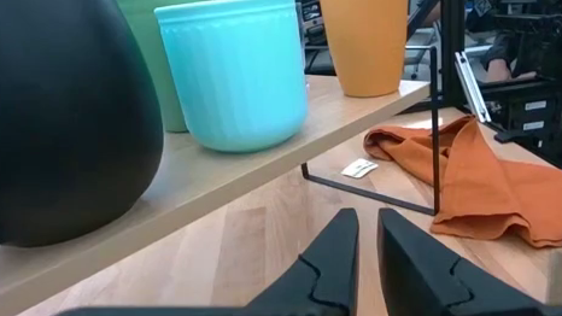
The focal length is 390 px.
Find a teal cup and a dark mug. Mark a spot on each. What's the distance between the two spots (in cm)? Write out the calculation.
Teal cup: pixel (230, 37), depth ≈ 21.5 cm
Dark mug: pixel (54, 128), depth ≈ 14.5 cm
Gap across the image ≈ 7.3 cm
Depth gap = 21.5 − 14.5 = 7.0 cm
Straight-line distance = √(gap across the image² + depth gap²) = √(7.3² + 7.0²) = 10.1 cm
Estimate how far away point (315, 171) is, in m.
0.572
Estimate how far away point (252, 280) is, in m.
0.375
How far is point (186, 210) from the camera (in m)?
0.201
